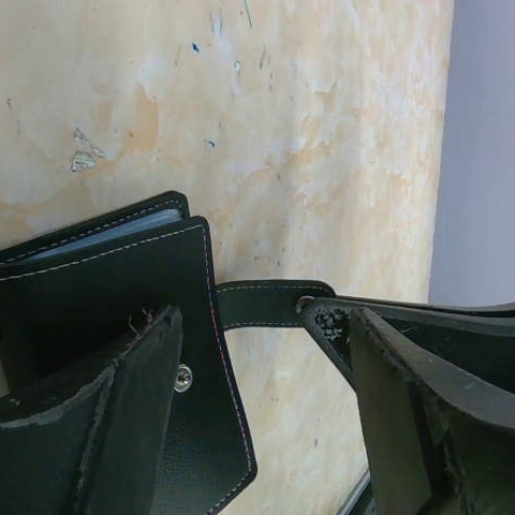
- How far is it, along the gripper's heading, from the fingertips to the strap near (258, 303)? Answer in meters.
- Around 0.024 m to go.
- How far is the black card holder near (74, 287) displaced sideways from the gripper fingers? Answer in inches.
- Roughly 1.9 in to the left.
